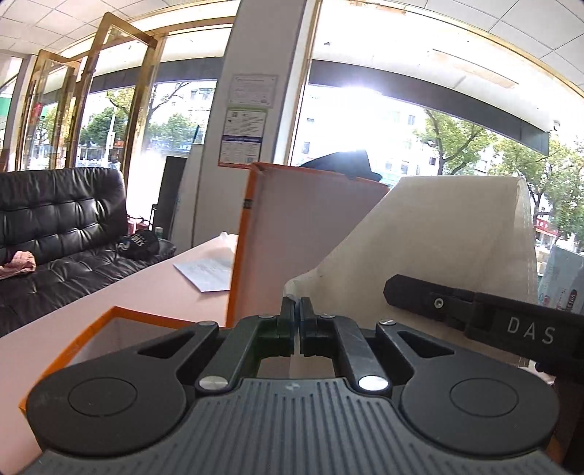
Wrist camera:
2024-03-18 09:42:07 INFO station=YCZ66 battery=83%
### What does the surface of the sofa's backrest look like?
It is tufted into a grid of padded squares.

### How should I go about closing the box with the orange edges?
Move anything out of the way of the raised lid, then lower it gently so it doesn't slam.

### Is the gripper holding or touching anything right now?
Yes, its fingertips seem to be pinching a limp, off-white piece of material.

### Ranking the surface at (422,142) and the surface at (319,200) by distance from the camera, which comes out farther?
the surface at (422,142)

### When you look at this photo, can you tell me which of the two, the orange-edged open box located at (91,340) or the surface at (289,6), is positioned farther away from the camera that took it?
the surface at (289,6)

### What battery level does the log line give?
83%

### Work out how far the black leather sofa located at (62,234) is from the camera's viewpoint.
about 4.2 ft

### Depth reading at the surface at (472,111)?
about 9.3 ft

